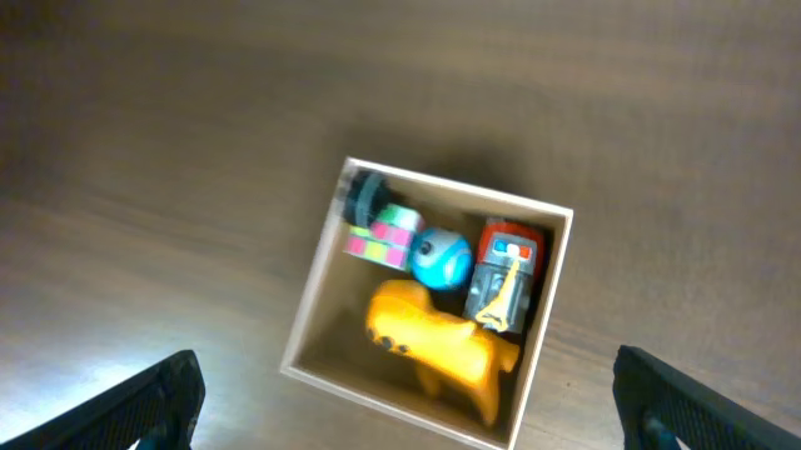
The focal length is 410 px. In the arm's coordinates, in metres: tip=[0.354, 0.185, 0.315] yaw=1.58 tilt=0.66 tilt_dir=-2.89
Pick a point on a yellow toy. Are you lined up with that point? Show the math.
Yellow toy: pixel (459, 354)
Going straight down, the gripper lands at: (455, 329)
Gap right in the image ≈ 0.003 m
Gap up in the image ≈ -0.020 m
Image right, in the arm's axes = (cos(yaw), sin(yaw)) = (cos(1.58), sin(1.58)) = (-0.009, 1.000)
Image up, in the arm's axes = (-sin(yaw), cos(yaw)) = (-1.000, -0.009)
Move = gap right × image right + gap up × image up = 0.003 × (-0.009, 1.000) + (-0.020) × (-1.000, -0.009) = (0.020, 0.003) m
Goal = tip + move = (0.354, 0.185) + (0.020, 0.003) = (0.374, 0.188) m
Distance to move = √(0.020² + 0.003²) = 0.02022 m
Lined up (within 0.02 m)? 0.02022 ≥ 0.02, so no
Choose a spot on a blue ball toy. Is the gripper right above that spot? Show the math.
Blue ball toy: pixel (441, 251)
Going straight down, the gripper lands at: (455, 329)
Gap right in the image ≈ -0.012 m
Gap up in the image ≈ 0.066 m
Image right, in the arm's axes = (cos(yaw), sin(yaw)) = (cos(1.58), sin(1.58)) = (-0.009, 1.000)
Image up, in the arm's axes = (-sin(yaw), cos(yaw)) = (-1.000, -0.009)
Move = gap right × image right + gap up × image up = -0.012 × (-0.009, 1.000) + 0.066 × (-1.000, -0.009) = (-0.066, -0.013) m
Goal = tip + move = (0.354, 0.185) + (-0.066, -0.013) = (0.288, 0.172) m
Distance to move = √((-0.066)² + (-0.013)²) = 0.067 m
Lined up (within 0.02 m)? 0.067 ≥ 0.02, so no
